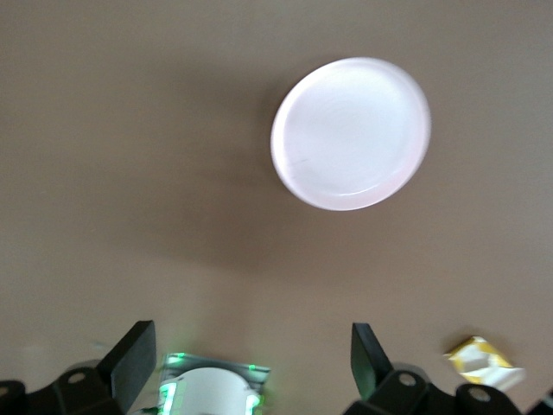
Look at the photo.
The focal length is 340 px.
the pink plate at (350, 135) distance to camera: 41.1 cm.
sideways move to the pink plate: Right by 10.1 cm.
EE-frame vertical error the pink plate: Up by 12.1 cm.
